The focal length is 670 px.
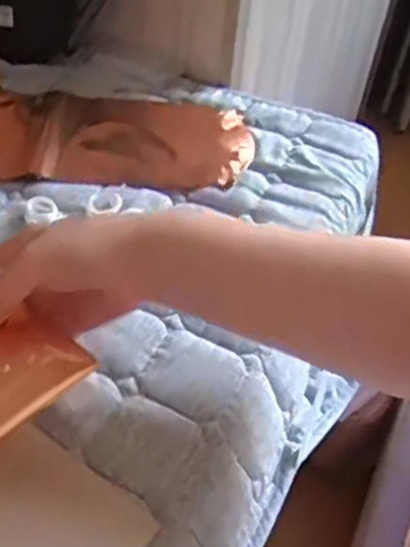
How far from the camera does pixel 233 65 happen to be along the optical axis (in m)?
0.70

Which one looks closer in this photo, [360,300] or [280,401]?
[360,300]

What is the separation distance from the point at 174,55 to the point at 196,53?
22 mm

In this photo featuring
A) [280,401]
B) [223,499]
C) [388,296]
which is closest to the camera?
[388,296]

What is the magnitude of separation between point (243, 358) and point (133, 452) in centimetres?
10.8

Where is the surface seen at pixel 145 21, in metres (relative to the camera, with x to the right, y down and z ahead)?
(-0.061, -0.250, 0.689)

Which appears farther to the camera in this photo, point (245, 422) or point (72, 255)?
point (245, 422)

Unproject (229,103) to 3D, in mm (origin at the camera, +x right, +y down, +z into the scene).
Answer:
(22, -167, 687)

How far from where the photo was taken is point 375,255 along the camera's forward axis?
39.2cm

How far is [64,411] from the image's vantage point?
0.44m

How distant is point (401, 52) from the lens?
5.268 feet

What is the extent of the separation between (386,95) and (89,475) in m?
1.49

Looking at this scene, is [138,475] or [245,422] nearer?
[138,475]

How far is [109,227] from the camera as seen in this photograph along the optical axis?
1.309 ft

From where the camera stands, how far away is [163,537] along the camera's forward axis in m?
0.39

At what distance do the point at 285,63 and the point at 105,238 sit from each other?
584 millimetres

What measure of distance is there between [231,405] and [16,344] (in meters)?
0.15

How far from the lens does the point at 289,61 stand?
92.5 cm

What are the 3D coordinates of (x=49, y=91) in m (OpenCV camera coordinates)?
(-0.158, -0.182, 0.683)

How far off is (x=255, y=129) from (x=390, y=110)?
3.837 ft

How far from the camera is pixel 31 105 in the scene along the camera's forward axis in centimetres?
68.6

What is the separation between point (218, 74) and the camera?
0.71 metres

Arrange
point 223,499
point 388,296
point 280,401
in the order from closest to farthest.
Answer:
point 388,296 → point 223,499 → point 280,401
